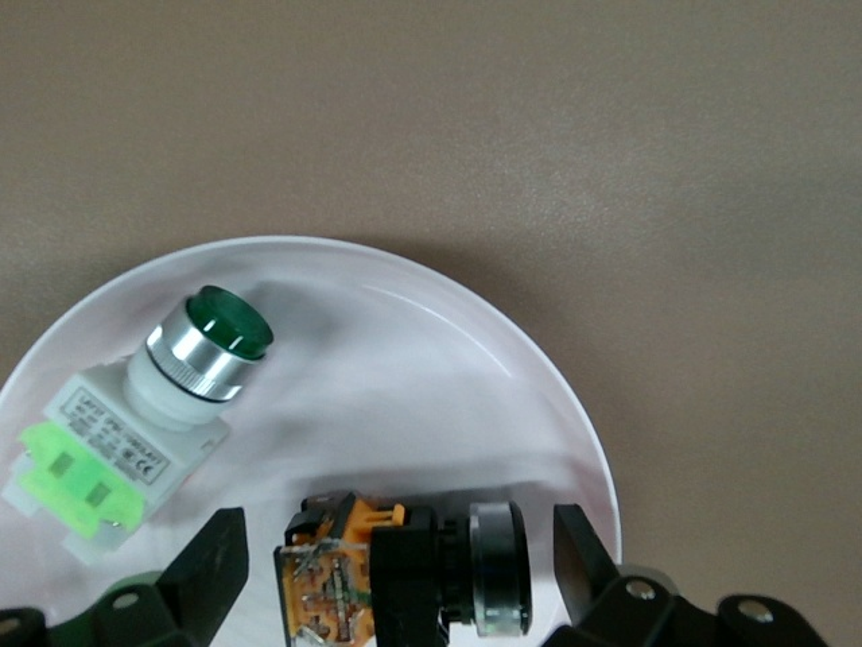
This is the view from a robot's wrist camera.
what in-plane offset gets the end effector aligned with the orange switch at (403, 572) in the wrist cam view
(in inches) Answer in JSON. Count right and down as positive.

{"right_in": 0.1, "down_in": 0.1}

